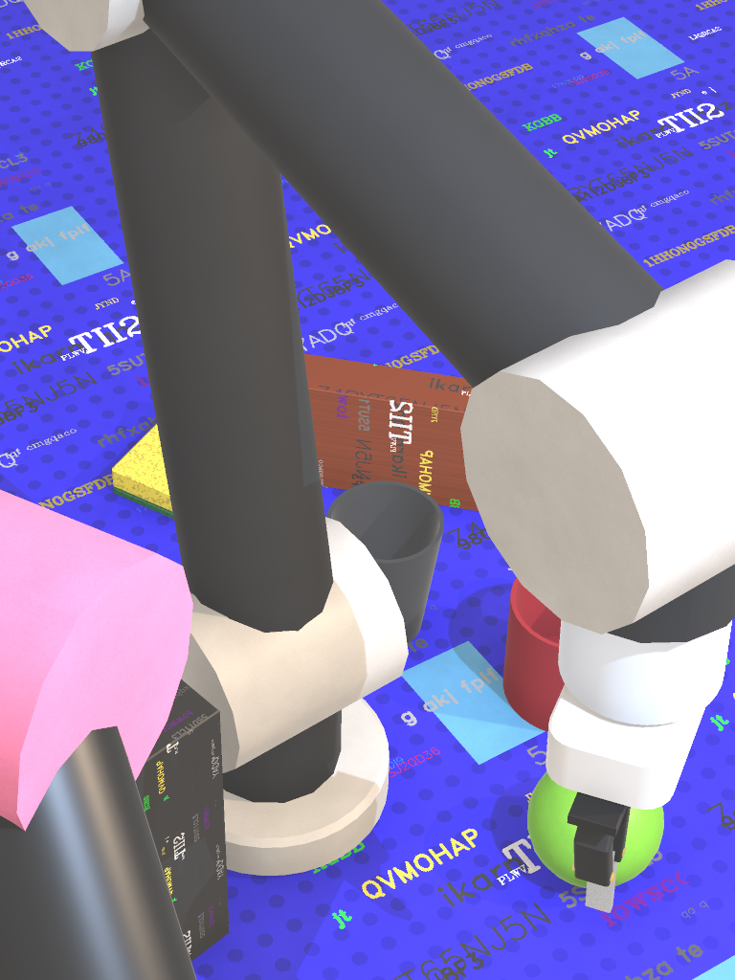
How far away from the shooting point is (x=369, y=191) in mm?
890

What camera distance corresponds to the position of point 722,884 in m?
1.30

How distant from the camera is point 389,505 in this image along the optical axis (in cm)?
143.0

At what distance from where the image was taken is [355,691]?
125.1 cm

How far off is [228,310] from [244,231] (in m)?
0.04

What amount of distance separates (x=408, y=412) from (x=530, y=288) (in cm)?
63.9

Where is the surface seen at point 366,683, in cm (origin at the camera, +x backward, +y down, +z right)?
(-125.3, 11.2, -0.1)

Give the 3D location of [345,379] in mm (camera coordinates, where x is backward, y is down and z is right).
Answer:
(-1500, -76, -15)

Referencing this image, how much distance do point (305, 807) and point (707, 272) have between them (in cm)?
54.0

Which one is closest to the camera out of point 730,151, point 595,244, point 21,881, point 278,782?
point 21,881

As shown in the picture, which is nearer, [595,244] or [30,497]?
[595,244]

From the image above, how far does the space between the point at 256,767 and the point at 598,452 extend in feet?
1.77

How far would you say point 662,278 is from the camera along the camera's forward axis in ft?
5.70

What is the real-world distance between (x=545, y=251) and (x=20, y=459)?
78.5cm

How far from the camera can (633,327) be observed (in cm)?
82.9

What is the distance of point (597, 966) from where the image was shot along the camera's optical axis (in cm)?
126.1

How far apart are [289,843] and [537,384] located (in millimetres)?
548

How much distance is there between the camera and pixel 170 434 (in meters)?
1.15

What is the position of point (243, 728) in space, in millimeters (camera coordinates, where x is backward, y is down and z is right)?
(-1202, 132, -68)

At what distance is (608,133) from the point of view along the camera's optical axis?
188.6 centimetres

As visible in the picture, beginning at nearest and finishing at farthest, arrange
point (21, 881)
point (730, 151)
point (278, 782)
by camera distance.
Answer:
point (21, 881) < point (278, 782) < point (730, 151)

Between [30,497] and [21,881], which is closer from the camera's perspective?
[21,881]

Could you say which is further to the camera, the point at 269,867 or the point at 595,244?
the point at 269,867
